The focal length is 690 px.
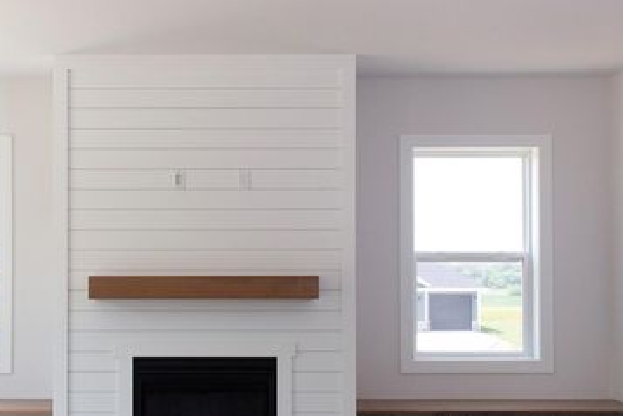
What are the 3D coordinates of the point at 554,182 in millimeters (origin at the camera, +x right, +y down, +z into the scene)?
(1620, -157, 5025)

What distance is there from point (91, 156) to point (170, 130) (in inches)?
20.3

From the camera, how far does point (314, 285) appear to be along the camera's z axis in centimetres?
407

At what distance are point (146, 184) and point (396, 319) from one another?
6.36ft

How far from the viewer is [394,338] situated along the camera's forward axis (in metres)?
4.80

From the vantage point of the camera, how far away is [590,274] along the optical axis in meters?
5.01

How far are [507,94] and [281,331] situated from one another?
2289mm

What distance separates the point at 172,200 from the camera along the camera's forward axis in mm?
4186

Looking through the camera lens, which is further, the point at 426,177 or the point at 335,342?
the point at 426,177

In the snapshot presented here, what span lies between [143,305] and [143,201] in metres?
0.64

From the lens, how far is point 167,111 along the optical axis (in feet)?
13.8

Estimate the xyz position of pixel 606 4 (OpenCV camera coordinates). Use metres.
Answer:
(1.42, -0.99, 3.73)

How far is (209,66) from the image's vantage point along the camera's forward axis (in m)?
4.26

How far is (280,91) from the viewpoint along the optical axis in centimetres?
432

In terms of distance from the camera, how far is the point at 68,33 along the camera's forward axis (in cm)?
376

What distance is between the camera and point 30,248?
14.8 ft

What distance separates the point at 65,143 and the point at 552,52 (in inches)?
119

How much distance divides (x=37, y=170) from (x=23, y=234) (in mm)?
453

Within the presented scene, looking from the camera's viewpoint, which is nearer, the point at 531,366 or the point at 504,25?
the point at 504,25

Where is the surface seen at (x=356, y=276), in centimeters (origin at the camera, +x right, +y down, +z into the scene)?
(28, 45, 456)

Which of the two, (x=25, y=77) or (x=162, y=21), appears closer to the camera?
(x=162, y=21)
